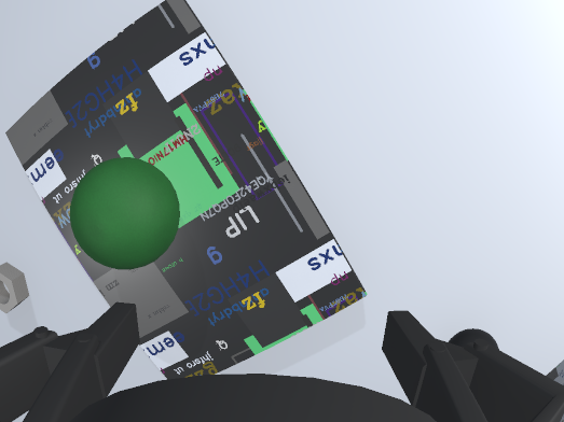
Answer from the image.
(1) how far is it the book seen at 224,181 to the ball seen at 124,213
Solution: ~6.7 centimetres
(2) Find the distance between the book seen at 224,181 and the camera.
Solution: ~20.6 centimetres
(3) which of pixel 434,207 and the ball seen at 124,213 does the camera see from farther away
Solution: pixel 434,207
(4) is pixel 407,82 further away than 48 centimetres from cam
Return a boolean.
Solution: false
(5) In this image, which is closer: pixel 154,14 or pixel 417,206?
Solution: pixel 154,14
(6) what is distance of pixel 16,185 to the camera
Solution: ~22.2 centimetres
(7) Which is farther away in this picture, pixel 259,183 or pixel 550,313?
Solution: pixel 550,313
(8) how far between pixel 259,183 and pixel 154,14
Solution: ~11.7 centimetres
